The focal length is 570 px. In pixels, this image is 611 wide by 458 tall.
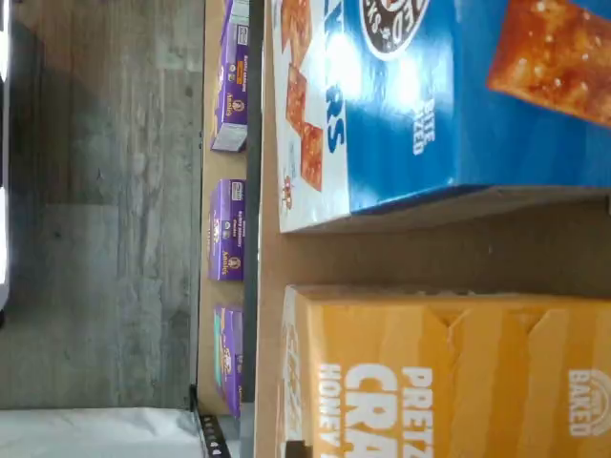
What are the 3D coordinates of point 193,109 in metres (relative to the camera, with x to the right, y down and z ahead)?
(-0.218, -0.236, 1.045)

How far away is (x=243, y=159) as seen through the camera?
0.989 metres

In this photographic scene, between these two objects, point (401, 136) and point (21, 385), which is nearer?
point (401, 136)

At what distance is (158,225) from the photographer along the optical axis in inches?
40.09

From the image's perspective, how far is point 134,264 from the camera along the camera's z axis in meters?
1.004

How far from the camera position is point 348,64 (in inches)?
7.96

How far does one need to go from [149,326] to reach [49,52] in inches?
19.77

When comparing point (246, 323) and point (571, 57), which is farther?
point (246, 323)

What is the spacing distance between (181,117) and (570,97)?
3.200 feet

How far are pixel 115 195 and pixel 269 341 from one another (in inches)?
29.89

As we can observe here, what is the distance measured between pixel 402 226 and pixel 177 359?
79.7 centimetres

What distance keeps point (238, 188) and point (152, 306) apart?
343mm

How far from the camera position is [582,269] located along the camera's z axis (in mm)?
375

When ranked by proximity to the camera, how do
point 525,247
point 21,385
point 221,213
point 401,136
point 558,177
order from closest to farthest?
point 558,177 → point 401,136 → point 525,247 → point 221,213 → point 21,385

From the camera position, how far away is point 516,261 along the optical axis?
36.6 cm

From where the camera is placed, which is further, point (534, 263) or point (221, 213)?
point (221, 213)

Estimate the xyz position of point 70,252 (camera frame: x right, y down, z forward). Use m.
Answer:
(-0.412, 0.022, 0.981)

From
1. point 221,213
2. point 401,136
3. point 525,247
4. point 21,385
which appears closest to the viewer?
point 401,136

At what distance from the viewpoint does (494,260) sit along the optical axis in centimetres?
36.3

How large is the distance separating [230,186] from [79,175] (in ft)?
1.178

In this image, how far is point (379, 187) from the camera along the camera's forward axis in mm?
175

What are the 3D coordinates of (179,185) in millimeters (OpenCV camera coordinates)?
(-241, -96, 1031)

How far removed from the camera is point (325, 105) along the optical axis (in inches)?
9.03
